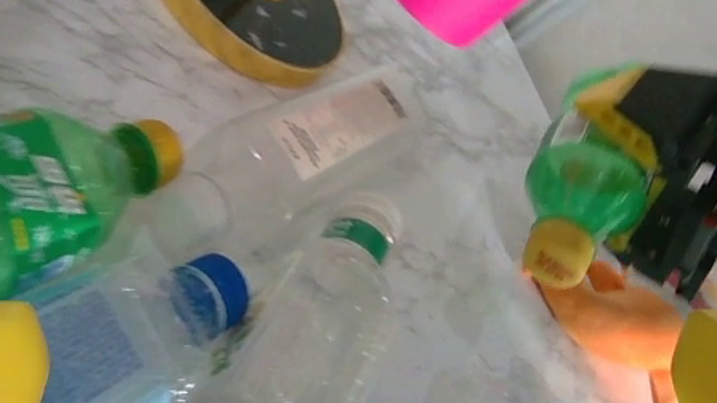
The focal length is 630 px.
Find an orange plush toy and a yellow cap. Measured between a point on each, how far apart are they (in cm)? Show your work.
Orange plush toy: pixel (619, 321), depth ≈ 49.4 cm
Yellow cap: pixel (559, 251), depth ≈ 29.6 cm
Gap in the image plane ≈ 14.6 cm
Depth gap = 49.4 - 29.6 = 19.8 cm
Distance = √(gap in the image plane² + depth gap²) = √(14.6² + 19.8²) = 24.6 cm
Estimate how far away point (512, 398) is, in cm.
41.6
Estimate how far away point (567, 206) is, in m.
0.31
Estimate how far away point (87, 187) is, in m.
0.22
